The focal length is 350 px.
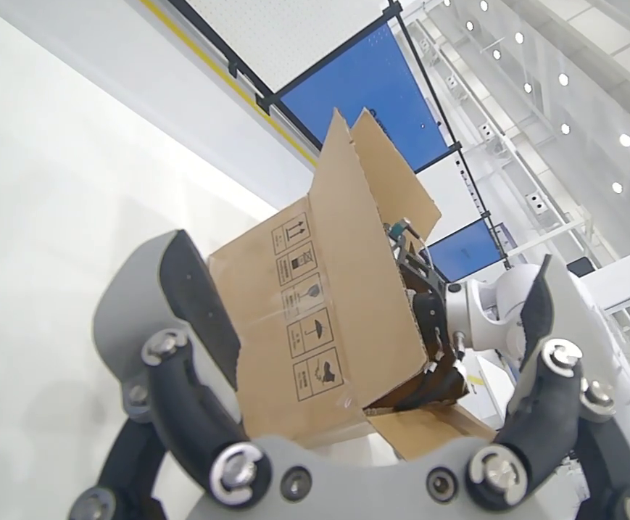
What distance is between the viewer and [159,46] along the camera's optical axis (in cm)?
180.5

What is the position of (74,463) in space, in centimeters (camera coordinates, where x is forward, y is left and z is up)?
(26.6, 16.8, -14.2)

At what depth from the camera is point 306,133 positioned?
2.879 metres

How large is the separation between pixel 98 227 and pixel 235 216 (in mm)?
216

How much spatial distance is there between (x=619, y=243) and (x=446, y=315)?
22.181ft

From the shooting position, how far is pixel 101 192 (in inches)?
14.98

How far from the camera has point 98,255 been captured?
349 mm

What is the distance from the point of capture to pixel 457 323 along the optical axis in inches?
13.92

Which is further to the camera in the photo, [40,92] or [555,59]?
[555,59]

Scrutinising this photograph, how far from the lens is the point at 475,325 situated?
34.2 cm

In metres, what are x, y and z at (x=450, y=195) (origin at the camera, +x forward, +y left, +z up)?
(3.734, -1.535, 0.732)

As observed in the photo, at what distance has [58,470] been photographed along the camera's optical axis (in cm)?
25.7

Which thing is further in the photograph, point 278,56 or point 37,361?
point 278,56

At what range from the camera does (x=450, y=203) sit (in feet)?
12.652

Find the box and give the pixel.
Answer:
[310,305]

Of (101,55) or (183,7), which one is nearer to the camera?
(101,55)

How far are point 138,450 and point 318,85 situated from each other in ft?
9.070

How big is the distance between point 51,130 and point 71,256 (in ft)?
0.444
